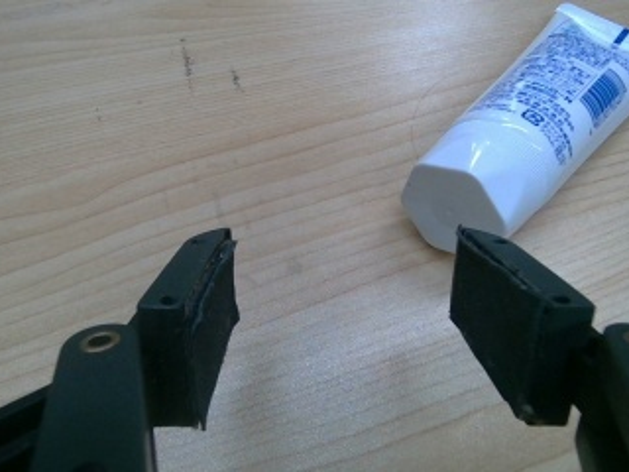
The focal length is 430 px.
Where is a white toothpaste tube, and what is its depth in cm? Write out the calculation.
Position in the image: (590, 67)
Edge pixels: (496, 83), (577, 167)
Span in pixels = sqrt((577 - 496)**2 + (167 - 83)**2) = 117 px
True span ~ 3.9 cm
Distance from the camera = focal length * true span / span in pixels = 430 * 3.9 / 117 = 14.3 cm
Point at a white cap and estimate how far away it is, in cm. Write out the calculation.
Position in the image: (484, 179)
Edge pixels: (423, 236), (532, 134)
Span in pixels = sqrt((532 - 423)**2 + (236 - 134)**2) = 149 px
True span ~ 4.5 cm
Distance from the camera = focal length * true span / span in pixels = 430 * 4.5 / 149 = 13.0 cm
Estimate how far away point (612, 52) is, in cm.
16.6
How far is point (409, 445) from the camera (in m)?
0.121
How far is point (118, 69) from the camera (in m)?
0.206
